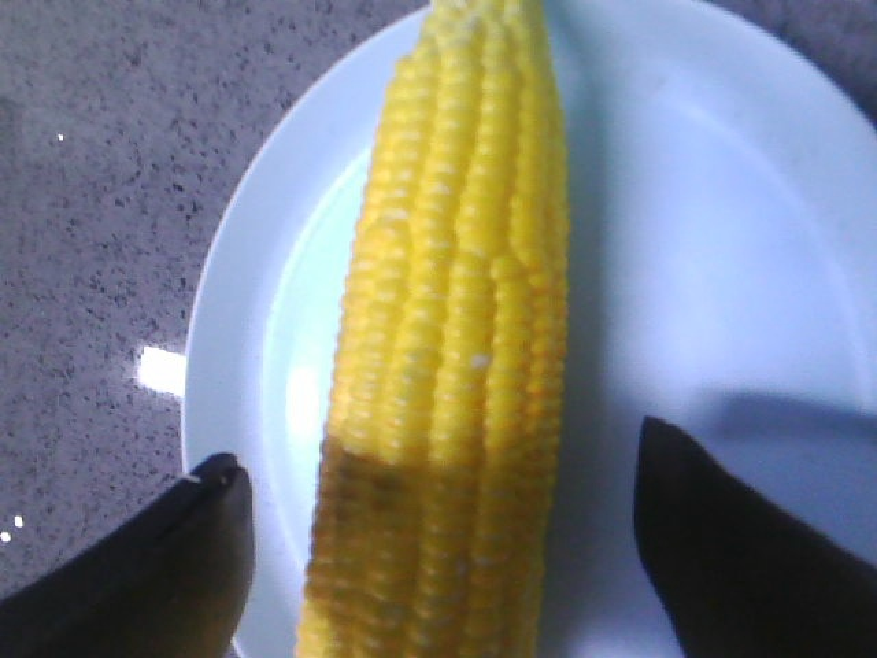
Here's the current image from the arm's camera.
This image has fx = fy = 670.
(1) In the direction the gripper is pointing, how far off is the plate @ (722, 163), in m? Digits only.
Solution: 0.036
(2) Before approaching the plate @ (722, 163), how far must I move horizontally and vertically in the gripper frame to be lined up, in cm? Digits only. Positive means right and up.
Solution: [5.3, 5.2]
